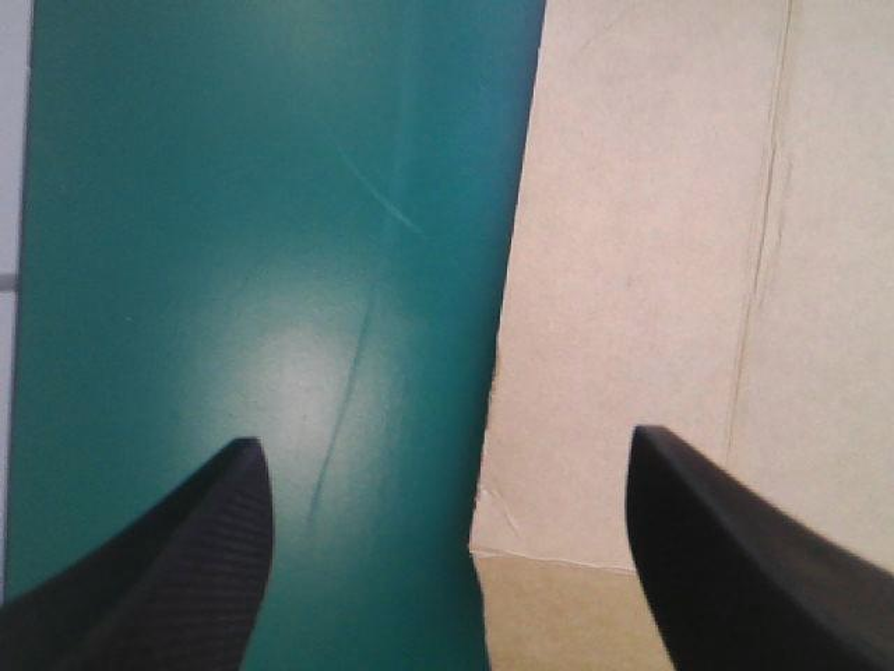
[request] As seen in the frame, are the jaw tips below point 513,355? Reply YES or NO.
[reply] YES
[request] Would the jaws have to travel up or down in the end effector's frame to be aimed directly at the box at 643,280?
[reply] down
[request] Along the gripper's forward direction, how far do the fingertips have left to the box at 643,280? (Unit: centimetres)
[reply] 17.2
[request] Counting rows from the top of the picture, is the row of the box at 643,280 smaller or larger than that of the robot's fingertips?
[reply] smaller
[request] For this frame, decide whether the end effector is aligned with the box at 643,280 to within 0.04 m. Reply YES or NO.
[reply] NO
